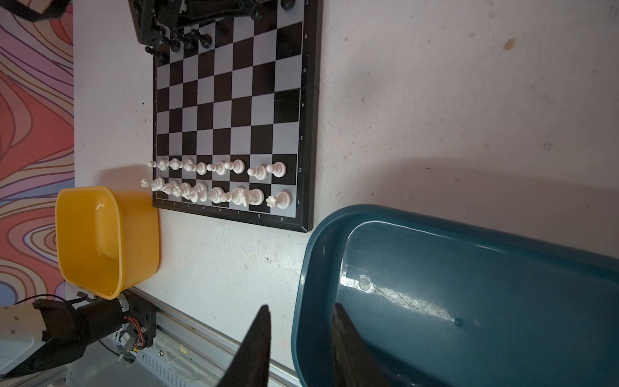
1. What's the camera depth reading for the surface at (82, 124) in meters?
0.505 meters.
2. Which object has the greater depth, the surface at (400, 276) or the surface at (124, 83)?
The surface at (124, 83).
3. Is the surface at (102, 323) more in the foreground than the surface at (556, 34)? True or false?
False.
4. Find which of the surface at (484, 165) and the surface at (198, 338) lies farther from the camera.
The surface at (198, 338).
